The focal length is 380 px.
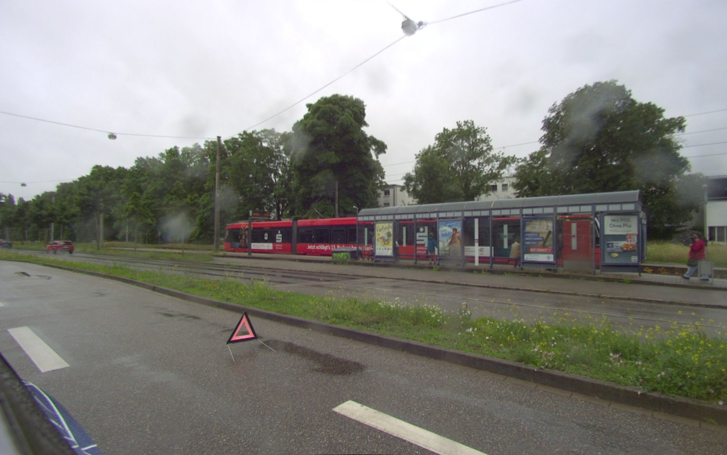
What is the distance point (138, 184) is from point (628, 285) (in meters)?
83.7

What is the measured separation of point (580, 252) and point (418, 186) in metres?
41.1

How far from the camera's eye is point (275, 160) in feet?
178

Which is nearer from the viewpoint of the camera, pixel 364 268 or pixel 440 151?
pixel 364 268

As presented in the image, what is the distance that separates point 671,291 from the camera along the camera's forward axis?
11213 millimetres

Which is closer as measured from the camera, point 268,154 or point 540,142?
point 540,142

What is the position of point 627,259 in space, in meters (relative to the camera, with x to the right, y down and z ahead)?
(9.82, 1.18, 13.75)

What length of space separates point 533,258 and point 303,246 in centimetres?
2130

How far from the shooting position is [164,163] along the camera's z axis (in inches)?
2967

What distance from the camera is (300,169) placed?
1741 inches

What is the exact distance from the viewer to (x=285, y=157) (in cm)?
5228

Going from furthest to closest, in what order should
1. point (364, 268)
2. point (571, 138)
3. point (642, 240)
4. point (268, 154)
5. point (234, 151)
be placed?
point (234, 151) → point (268, 154) → point (571, 138) → point (364, 268) → point (642, 240)

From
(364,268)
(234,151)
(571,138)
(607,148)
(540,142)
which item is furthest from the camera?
(234,151)

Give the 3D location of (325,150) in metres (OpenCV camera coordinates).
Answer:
(-3.76, -8.60, 44.38)

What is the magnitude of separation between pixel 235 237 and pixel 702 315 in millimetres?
37975

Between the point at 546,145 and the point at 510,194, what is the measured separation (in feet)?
82.0

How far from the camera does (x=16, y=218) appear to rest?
66298mm

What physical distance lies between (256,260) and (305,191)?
1886 cm

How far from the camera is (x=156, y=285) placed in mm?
10567

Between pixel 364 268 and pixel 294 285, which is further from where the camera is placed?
pixel 364 268

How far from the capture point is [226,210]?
5452 cm

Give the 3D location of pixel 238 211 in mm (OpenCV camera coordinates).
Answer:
(-16347, -1913, 51888)

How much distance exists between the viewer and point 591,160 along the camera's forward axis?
39.8 meters
